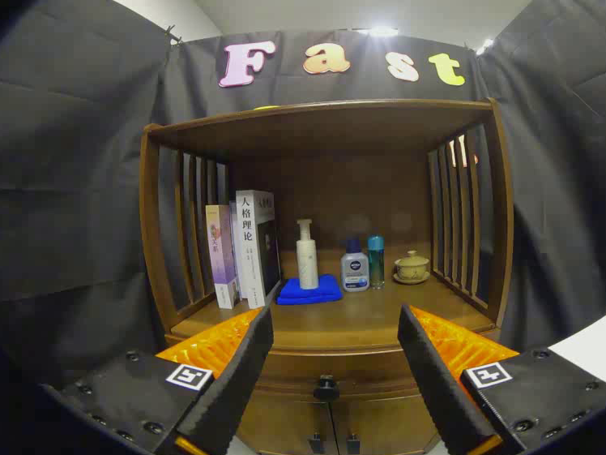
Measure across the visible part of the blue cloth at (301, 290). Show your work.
Real size ~ 12.8 cm
Endpoints: (279, 293), (339, 286)
Size in pixels = sqrt((339 - 279)**2 + (293 - 286)**2) = 60 px
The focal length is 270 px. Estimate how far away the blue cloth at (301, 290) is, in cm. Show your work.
Distance = focal length * real size / size in pixels = 270 * 12.8 / 60 = 57.6 cm
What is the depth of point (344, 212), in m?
0.68
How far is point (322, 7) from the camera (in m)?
1.45
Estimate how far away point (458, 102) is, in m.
0.34
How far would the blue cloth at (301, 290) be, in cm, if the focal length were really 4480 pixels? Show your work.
Distance = focal length * real size / size in pixels = 4480 * 12.8 / 60 = 955.7 cm
